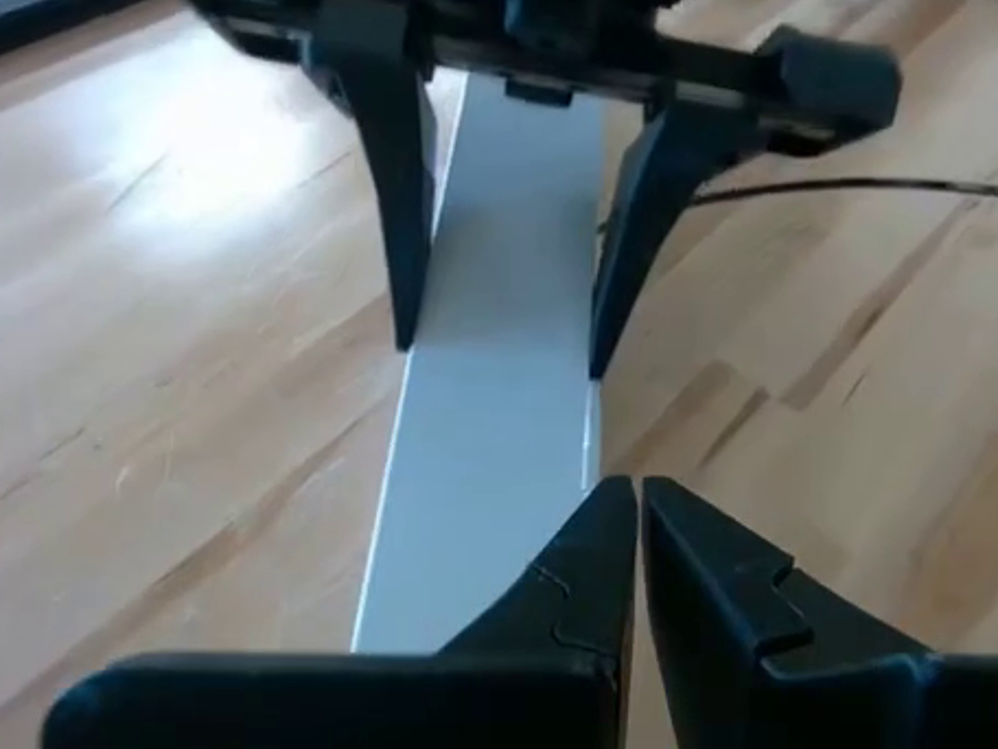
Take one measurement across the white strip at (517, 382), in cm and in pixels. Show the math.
Actual size ≈ 5.2 cm
Edges: (407, 361), (596, 397)
Size in pixels = √((596 − 407)² + (397 − 361)²) = 192 px
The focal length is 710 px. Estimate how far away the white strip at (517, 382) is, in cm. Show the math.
Depth = focal length × actual size / size in pixels = 710 × 5.2 / 192 = 19.2 cm
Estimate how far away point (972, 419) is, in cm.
29.0
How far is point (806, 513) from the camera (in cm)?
26.3
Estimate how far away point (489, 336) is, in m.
0.198
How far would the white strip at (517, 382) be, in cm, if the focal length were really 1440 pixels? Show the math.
Depth = focal length × actual size / size in pixels = 1440 × 5.2 / 192 = 39.0 cm
